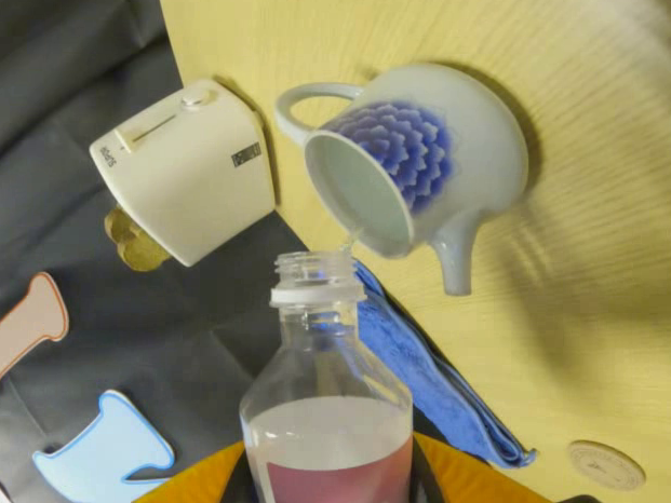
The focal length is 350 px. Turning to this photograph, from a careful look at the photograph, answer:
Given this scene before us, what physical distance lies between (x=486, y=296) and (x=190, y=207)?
291 mm

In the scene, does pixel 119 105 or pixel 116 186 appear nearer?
pixel 116 186

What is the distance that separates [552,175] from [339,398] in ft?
0.376

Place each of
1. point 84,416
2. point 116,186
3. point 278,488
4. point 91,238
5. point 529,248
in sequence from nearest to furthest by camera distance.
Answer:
point 278,488 < point 529,248 < point 116,186 < point 84,416 < point 91,238

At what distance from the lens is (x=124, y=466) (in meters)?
0.342

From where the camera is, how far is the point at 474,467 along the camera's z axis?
9.1cm

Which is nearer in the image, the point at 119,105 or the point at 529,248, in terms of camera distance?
the point at 529,248

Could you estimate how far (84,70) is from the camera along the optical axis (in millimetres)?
485

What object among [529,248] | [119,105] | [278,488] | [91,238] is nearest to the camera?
[278,488]

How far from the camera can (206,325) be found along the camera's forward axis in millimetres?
447

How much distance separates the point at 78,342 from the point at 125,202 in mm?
316

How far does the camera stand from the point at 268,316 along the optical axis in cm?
47.2

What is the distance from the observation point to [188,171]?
0.293 metres

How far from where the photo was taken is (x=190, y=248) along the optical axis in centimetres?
39.0

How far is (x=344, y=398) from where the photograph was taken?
9.4cm

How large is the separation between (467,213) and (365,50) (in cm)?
10.6

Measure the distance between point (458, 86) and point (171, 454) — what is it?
0.539m

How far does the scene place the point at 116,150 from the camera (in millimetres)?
268

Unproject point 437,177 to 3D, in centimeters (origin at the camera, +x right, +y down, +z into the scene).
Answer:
(2.7, -2.3, 8.8)

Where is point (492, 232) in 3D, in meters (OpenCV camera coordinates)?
(0.078, -0.013, 0.161)

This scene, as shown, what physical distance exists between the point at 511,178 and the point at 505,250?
74 millimetres

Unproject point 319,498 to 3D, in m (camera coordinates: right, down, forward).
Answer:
(-0.004, 0.085, 0.080)

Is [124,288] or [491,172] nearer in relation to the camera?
[491,172]
